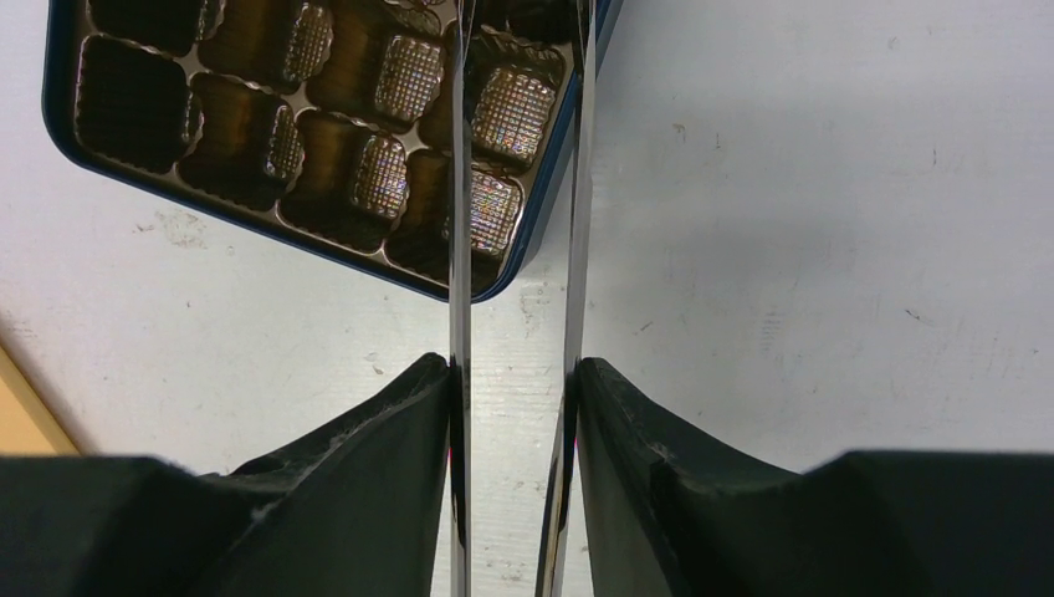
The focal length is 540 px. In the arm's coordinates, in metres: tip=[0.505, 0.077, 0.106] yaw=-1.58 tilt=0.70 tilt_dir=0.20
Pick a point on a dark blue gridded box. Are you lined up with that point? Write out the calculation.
Dark blue gridded box: at (257, 106)
Where the gripper would land, going straight down: (551, 299)
Gap right in the picture ≈ -0.124 m
Gap up in the picture ≈ 0.081 m
Picture right, in the arm's axes = (cos(yaw), sin(yaw)) = (cos(-1.58), sin(-1.58)) = (-0.009, -1.000)
Picture up, in the arm's axes = (-sin(yaw), cos(yaw)) = (1.000, -0.009)
Move = gap right · picture right + gap up · picture up = -0.124 · (-0.009, -1.000) + 0.081 · (1.000, -0.009) = (0.082, 0.123) m
Target = tip + move = (0.505, 0.077) + (0.082, 0.123) = (0.587, 0.200) m
Distance to move = √(0.082² + 0.123²) = 0.148 m
Lined up (within 0.02 m)? 0.148 ≥ 0.02, so no
